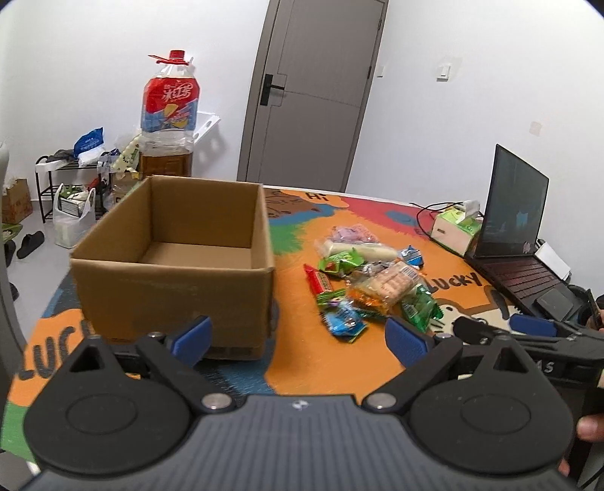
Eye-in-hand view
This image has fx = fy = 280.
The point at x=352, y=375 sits 24.4 centimeters from the camera.
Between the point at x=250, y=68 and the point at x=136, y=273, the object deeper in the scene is the point at x=250, y=68.
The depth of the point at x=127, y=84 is 141.3 centimeters.
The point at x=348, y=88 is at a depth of 183.1 centimeters.
